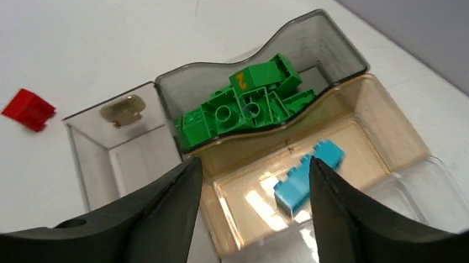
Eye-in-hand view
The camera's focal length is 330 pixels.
- Determine the axial distance between the fingertips and the green lego located at (264, 74).
A. 291 mm B. 634 mm C. 61 mm D. 134 mm
- D
